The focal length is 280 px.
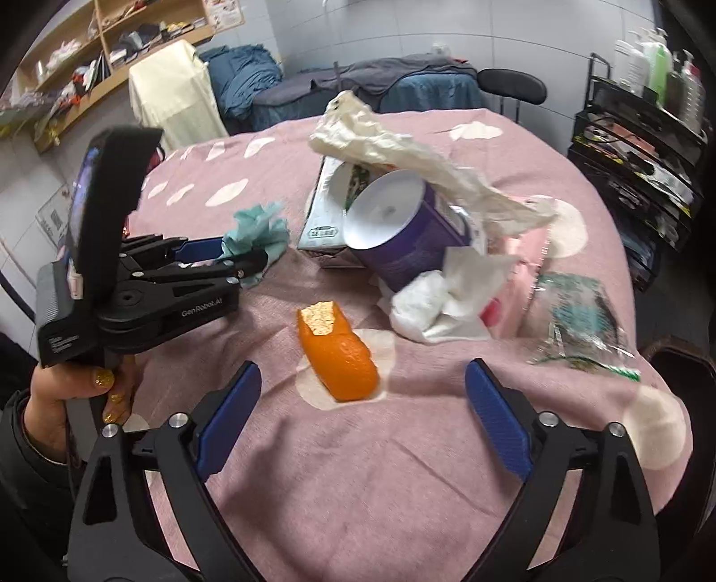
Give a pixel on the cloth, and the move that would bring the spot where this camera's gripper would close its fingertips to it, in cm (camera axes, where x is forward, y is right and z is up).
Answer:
[259,233], offset (5.1, -7.4, 7.5)

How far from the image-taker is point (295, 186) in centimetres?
28.4

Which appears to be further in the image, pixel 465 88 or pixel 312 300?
pixel 465 88

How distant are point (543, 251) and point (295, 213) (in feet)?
0.719

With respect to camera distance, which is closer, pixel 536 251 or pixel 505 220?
pixel 505 220

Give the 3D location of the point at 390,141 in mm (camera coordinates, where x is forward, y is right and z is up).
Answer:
(131, 14, 78)

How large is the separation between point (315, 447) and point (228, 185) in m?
0.390

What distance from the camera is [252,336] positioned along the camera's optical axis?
0.526ft

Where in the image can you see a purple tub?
(402, 233)

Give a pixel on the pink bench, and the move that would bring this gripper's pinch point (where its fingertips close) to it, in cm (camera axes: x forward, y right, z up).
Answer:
[313, 492], offset (-3.7, -2.2, -5.0)

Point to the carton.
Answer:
(321, 223)

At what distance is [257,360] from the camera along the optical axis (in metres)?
0.151

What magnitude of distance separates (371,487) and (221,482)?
0.071 meters

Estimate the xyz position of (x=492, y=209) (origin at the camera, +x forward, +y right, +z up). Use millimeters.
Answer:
(103, 54, 33)

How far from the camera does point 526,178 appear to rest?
201 millimetres

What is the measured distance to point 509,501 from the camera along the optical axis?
74 mm

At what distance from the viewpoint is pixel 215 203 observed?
33.1cm

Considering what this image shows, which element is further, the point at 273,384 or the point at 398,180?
the point at 398,180

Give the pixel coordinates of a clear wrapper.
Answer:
(577,322)

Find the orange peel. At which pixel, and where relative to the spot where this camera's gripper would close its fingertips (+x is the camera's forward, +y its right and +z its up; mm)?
[339,354], offset (14, -14, 2)

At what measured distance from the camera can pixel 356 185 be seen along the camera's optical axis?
8.02 inches

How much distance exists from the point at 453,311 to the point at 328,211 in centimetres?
11.9

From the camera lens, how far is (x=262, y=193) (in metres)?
0.296
